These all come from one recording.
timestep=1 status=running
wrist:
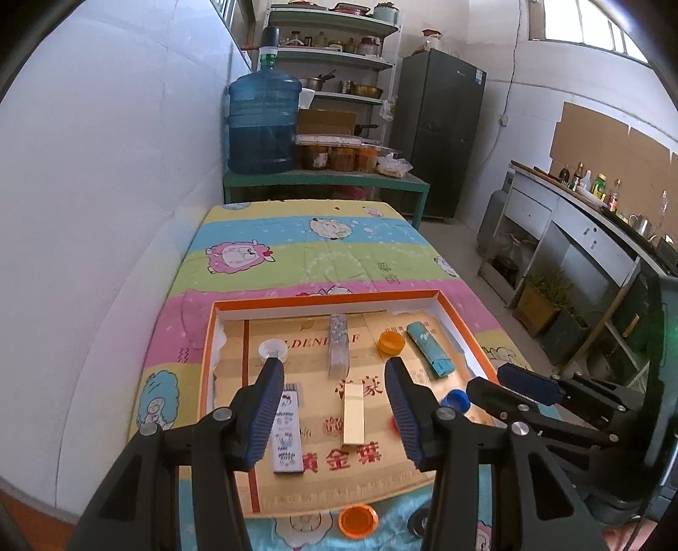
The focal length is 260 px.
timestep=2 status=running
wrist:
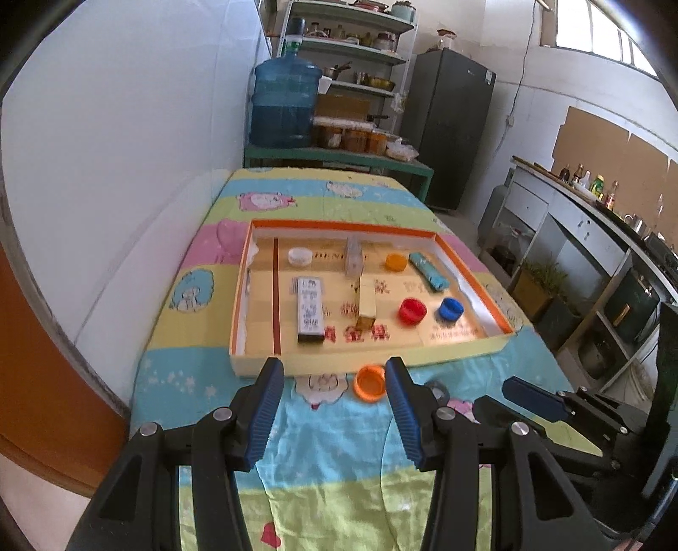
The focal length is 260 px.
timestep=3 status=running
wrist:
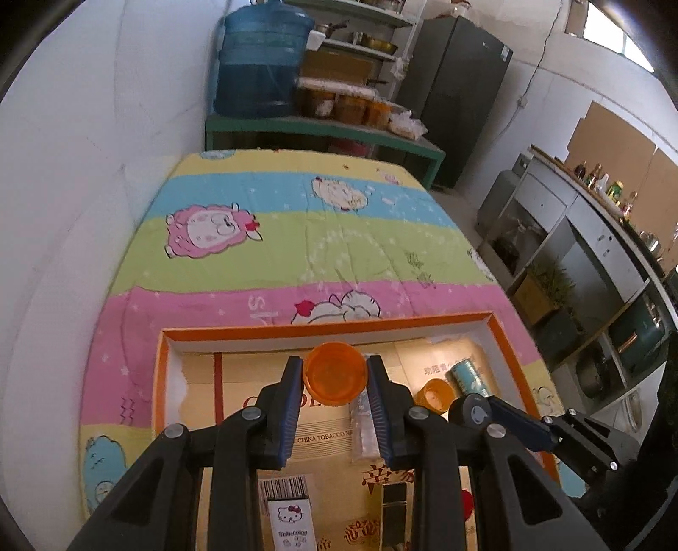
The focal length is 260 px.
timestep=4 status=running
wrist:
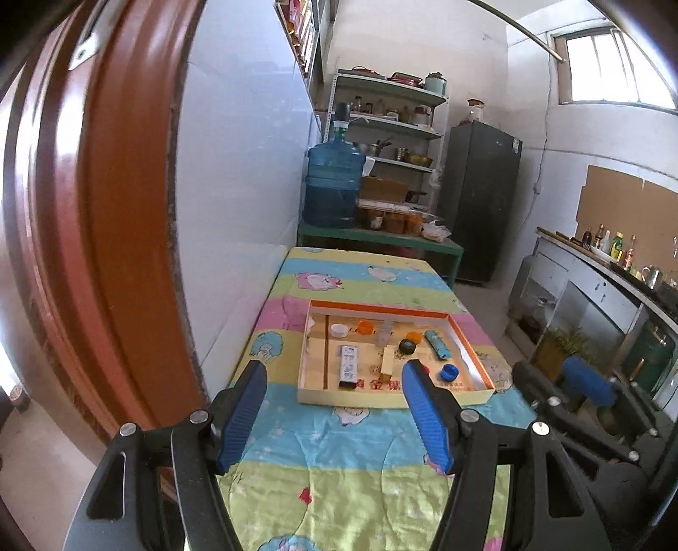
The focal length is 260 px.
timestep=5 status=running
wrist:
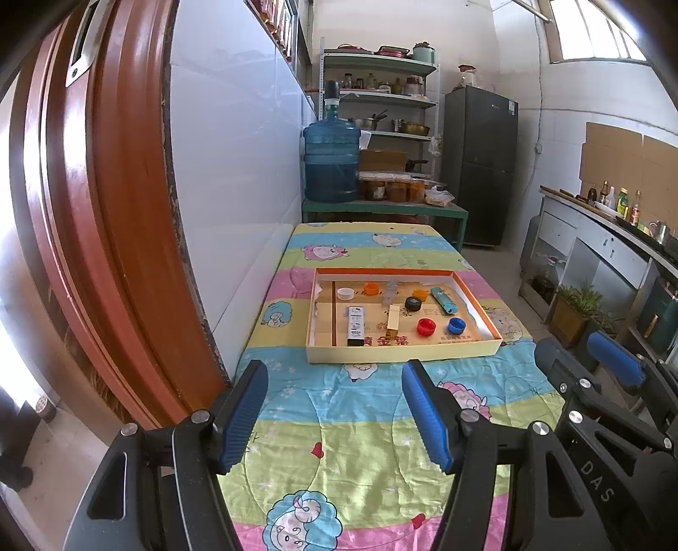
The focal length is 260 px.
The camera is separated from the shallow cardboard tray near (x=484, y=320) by 397 millimeters.
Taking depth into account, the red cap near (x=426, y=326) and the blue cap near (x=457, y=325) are 55 millimeters apart.
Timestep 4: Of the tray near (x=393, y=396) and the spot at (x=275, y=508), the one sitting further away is the tray near (x=393, y=396).
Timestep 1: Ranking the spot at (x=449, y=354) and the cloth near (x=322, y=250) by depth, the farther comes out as the cloth near (x=322, y=250).
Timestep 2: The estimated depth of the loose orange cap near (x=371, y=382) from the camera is 215 millimeters.
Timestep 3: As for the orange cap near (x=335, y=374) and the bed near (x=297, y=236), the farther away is the bed.
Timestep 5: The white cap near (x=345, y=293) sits 477 millimeters from the camera.
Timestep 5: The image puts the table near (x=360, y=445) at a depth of 248 millimeters.
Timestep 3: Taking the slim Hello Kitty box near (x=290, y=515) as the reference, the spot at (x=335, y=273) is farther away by 159 millimeters.
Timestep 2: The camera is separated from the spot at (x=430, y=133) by 1658 millimeters.
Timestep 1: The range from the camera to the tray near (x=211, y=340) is 250 millimeters.
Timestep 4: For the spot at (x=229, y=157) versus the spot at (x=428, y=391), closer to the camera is the spot at (x=428, y=391).
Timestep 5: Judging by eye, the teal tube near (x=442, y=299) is 464 millimeters from the camera.
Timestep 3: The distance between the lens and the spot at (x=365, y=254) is 299 millimeters.
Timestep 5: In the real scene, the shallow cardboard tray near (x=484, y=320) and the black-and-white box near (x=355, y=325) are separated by 226 millimeters, point to point.
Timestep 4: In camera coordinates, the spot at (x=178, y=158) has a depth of 156 millimeters.
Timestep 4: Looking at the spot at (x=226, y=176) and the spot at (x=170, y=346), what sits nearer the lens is the spot at (x=170, y=346).
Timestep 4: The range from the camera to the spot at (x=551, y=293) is 1111 millimeters.
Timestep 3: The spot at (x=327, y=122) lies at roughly 686 millimeters from the camera.
